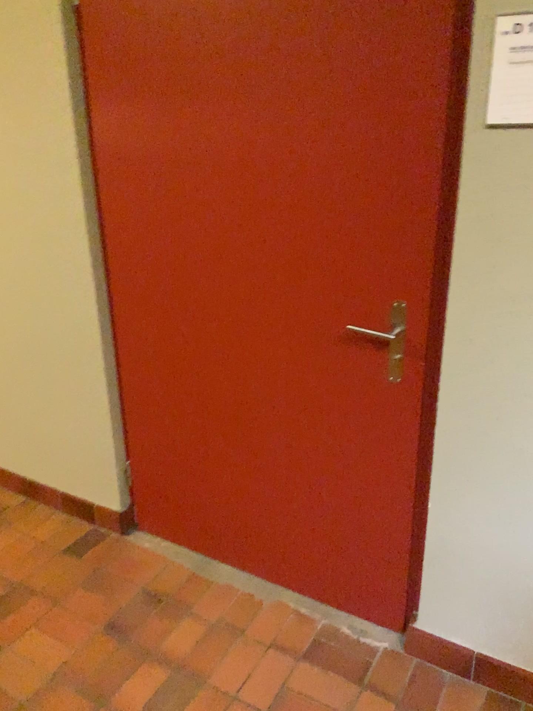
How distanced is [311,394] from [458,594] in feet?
2.30

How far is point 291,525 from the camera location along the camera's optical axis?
1969 mm

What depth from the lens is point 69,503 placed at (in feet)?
8.18

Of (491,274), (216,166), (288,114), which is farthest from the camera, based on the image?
(216,166)

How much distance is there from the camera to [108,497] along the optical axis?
7.83ft

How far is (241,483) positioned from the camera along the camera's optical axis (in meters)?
2.03

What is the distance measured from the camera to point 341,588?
1932 millimetres

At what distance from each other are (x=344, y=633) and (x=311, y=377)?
82 cm

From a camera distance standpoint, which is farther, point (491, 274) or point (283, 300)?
point (283, 300)

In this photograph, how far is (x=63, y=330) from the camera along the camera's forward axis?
223cm

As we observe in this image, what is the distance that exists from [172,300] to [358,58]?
0.92 meters

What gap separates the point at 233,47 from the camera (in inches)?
61.2

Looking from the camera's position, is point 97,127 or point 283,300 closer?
point 283,300

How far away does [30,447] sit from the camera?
258 cm

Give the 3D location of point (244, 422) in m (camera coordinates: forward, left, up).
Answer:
(1.94, 0.07, -0.24)

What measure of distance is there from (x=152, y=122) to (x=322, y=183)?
0.58 meters

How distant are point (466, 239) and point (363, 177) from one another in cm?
30

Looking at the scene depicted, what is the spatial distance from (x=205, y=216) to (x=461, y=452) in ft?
3.23

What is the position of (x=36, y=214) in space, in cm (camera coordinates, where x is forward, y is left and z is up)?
(212, 82, 48)

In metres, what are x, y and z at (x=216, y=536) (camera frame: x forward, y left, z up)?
(2.18, 0.18, -0.69)

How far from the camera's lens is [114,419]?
2.24 metres

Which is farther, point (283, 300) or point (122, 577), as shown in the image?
point (122, 577)

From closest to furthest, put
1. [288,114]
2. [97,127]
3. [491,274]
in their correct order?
1. [491,274]
2. [288,114]
3. [97,127]
